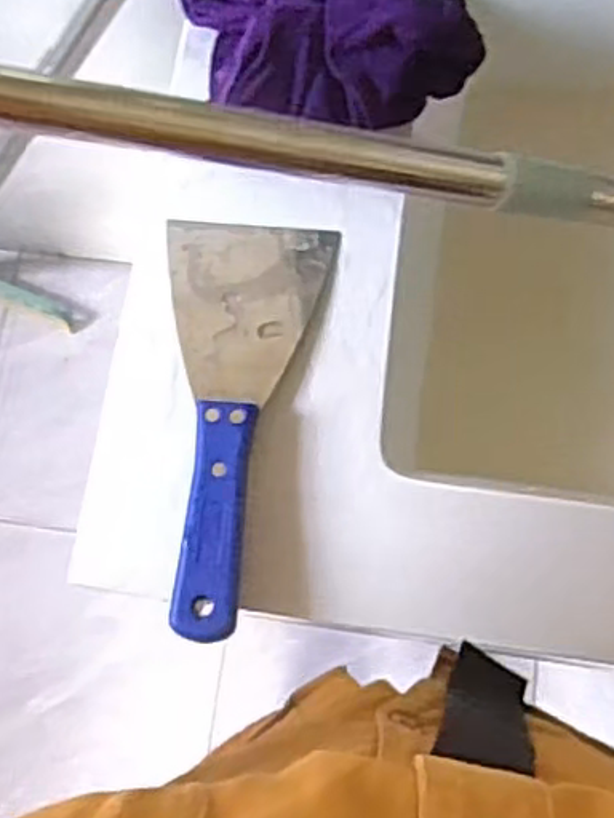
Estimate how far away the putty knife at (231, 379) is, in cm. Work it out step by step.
Edges: (223, 223), (223, 641)
True size across the line of sight: about 22.0 cm
Size in pixels = 641 - 223 = 418 px
Focal length: about 970 px
Distance from the camera = focal length * true size / size in pixels = 970 * 22.0 / 418 = 51.1 cm
